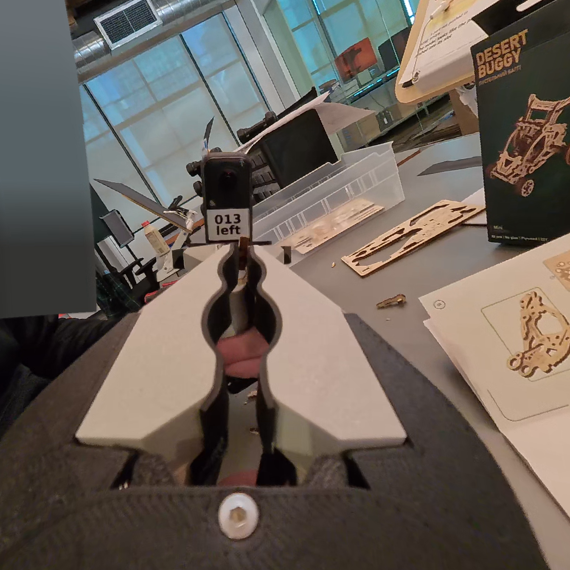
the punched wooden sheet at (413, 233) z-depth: 19.3 inches
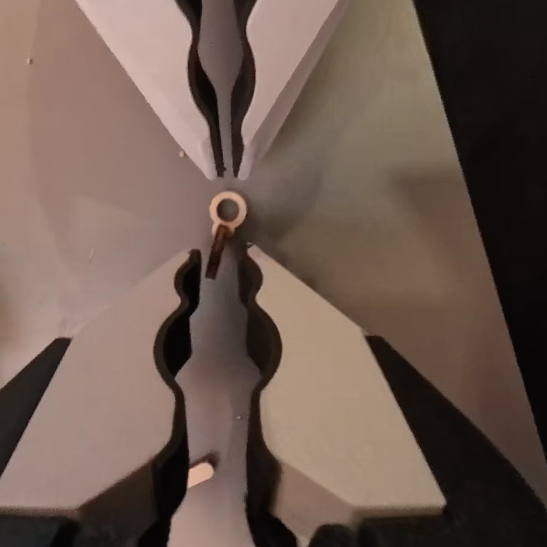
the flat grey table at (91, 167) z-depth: 6.2 inches
